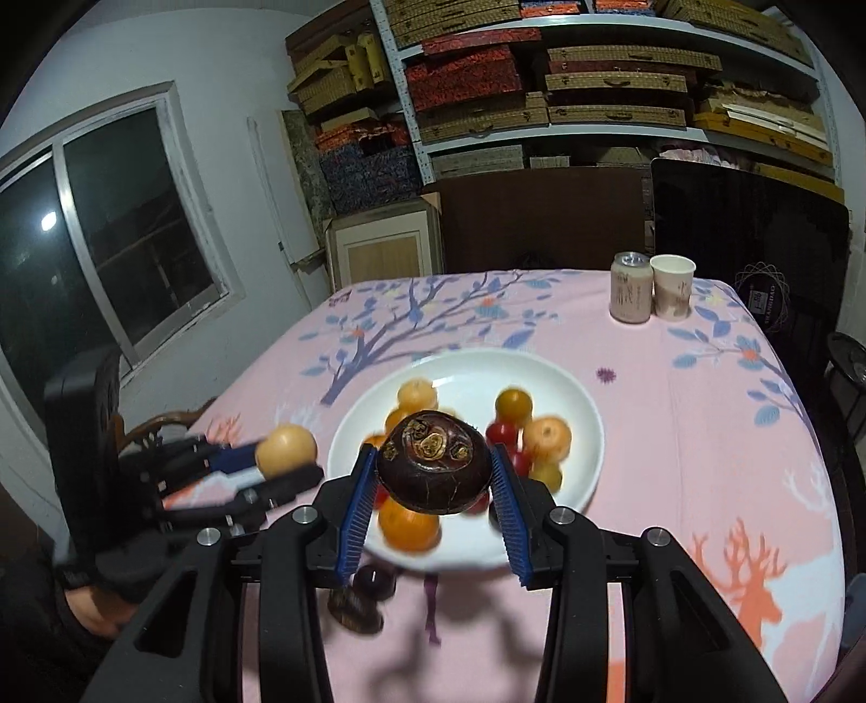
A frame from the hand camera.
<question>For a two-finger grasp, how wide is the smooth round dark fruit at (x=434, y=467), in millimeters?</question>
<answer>37</answer>
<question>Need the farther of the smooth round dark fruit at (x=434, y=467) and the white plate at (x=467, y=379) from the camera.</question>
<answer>white plate</answer>
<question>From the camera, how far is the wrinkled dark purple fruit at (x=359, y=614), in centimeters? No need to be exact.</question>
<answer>19</answer>
